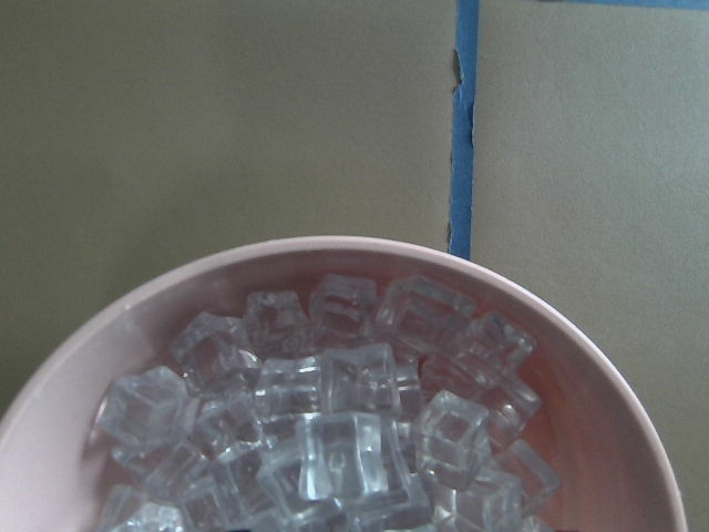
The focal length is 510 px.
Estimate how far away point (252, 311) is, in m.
0.187
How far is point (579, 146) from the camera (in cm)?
23.7
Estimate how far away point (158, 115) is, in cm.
22.7
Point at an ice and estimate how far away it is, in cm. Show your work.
Pixel: (451, 435)
Edge pixels: (435, 480), (469, 401)
Apparent span = √((469 − 435)² + (480 − 401)²) = 86 px
Physical span ≈ 3.0 cm
Depth = focal length × physical span ÷ apparent span = 510 × 3.0 ÷ 86 = 17.8 cm
